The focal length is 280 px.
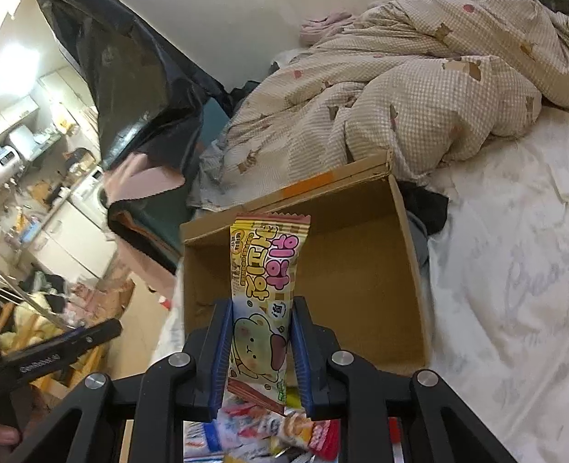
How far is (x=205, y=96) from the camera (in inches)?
48.63

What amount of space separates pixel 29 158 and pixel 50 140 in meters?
0.364

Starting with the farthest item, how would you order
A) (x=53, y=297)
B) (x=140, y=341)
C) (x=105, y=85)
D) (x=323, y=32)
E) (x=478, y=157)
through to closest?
1. (x=53, y=297)
2. (x=140, y=341)
3. (x=323, y=32)
4. (x=105, y=85)
5. (x=478, y=157)

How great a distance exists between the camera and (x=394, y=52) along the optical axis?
0.503 meters

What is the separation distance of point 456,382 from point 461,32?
583 millimetres

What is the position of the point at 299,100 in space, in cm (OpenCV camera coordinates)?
(4.1, -32.3, 64.5)

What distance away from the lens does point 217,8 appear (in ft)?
4.031

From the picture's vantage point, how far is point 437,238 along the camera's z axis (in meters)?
0.349

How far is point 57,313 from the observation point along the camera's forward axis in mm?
1660

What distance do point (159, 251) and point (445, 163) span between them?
694 mm

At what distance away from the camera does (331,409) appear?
0.214 ft

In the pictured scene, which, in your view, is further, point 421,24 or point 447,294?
point 421,24

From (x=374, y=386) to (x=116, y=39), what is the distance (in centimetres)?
124.4

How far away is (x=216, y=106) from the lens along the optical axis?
1.270 meters

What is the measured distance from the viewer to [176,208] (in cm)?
76.8

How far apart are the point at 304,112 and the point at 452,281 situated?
0.488 metres

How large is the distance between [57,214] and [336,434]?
2898 millimetres

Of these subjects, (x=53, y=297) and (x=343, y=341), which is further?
(x=53, y=297)

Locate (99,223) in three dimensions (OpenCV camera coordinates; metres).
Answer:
(-1.880, -0.085, 2.434)

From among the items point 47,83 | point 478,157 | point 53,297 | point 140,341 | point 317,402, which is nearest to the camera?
point 317,402

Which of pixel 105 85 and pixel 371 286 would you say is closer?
pixel 371 286

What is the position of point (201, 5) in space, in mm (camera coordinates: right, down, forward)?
(-449, -1332, 1209)

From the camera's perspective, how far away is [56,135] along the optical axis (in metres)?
2.294
